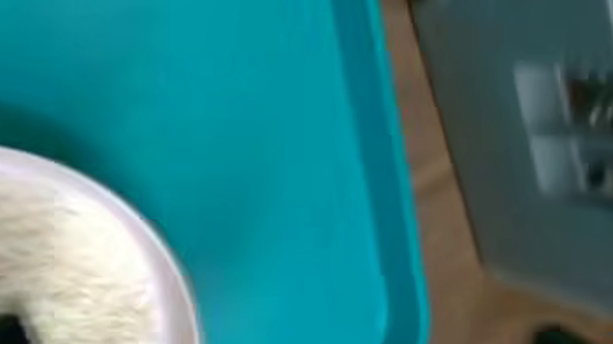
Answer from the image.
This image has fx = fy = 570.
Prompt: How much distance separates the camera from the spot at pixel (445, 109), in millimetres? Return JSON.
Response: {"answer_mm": 286}

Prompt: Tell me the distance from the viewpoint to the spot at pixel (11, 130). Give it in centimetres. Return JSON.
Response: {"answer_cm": 21}

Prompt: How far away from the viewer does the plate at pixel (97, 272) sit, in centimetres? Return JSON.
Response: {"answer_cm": 22}

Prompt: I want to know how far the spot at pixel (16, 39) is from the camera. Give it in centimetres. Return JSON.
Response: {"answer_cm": 20}

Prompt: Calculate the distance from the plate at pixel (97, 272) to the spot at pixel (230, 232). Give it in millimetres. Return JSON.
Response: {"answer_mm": 58}

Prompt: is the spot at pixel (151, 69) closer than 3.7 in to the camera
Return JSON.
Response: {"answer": false}

